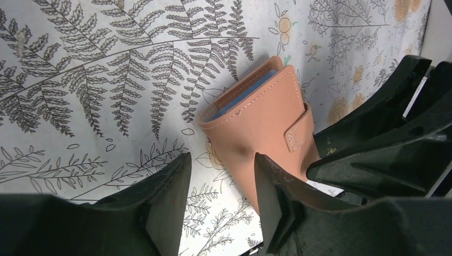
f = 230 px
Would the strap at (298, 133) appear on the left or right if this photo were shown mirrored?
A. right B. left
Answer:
B. left
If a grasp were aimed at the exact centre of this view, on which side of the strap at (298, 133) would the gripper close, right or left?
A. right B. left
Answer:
B. left
